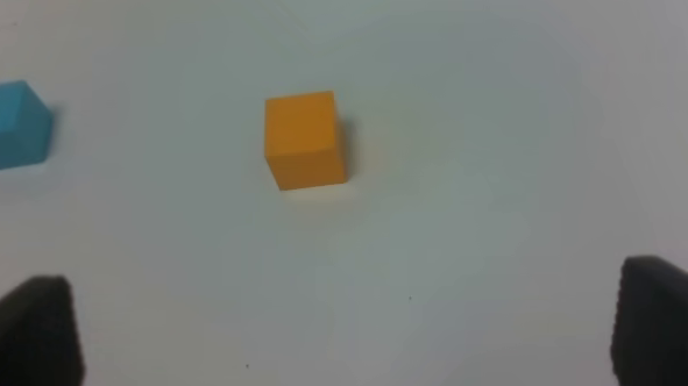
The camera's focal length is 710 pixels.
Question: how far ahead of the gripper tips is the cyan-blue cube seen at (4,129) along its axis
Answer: Around 23.5 cm forward.

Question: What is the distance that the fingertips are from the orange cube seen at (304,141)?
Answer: Roughly 21.2 cm.

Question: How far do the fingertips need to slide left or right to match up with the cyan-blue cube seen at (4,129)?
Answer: Something like 15.3 cm to the left.

